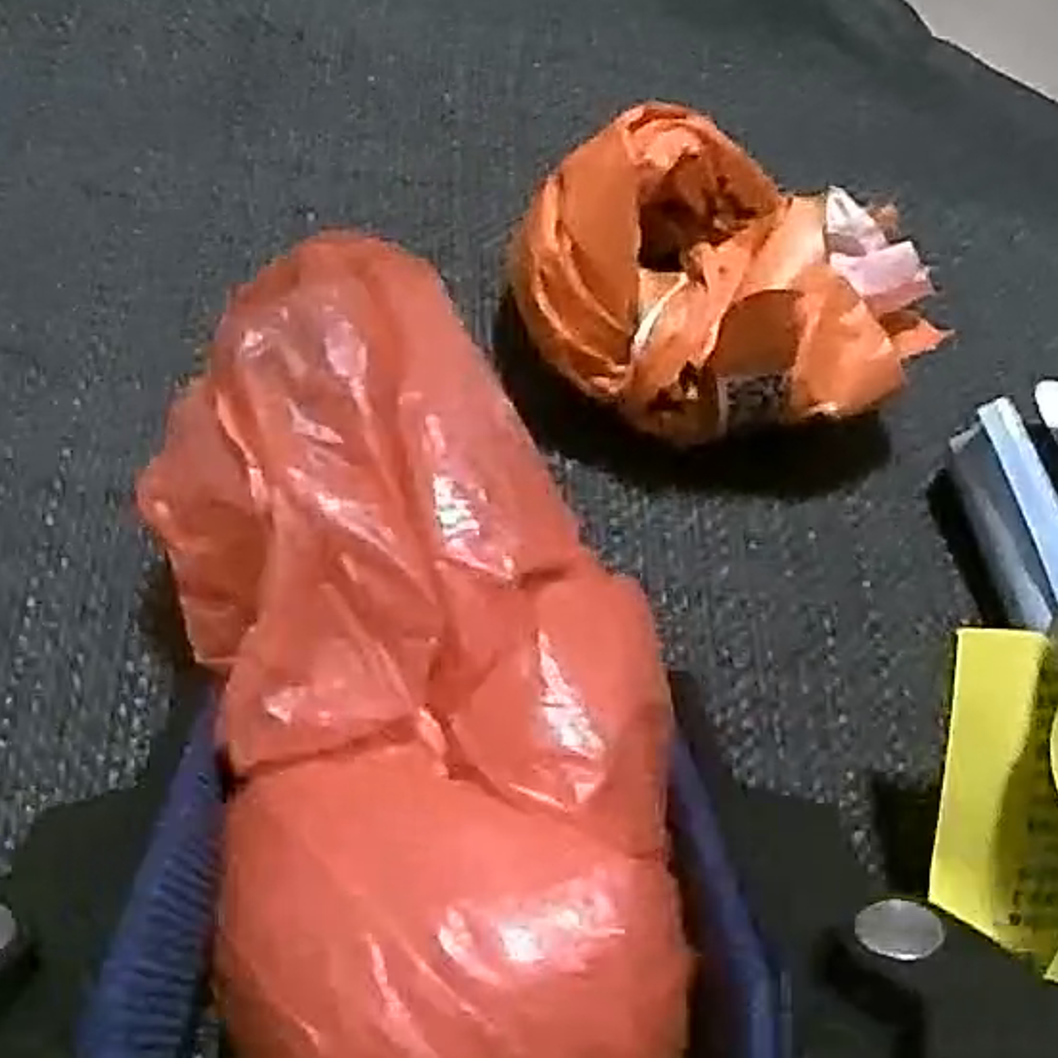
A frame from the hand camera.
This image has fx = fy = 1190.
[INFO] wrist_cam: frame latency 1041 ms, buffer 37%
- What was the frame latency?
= 1041 ms
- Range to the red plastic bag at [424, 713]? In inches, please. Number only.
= 3.9
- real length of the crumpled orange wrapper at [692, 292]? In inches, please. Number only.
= 2.2
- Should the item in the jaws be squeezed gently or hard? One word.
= gently
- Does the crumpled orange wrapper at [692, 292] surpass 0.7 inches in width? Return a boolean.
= true
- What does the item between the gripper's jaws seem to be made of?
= thin, shiny plastic
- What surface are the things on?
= dark grey woven fabric
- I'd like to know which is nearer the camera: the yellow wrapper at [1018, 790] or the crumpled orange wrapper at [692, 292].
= yellow wrapper
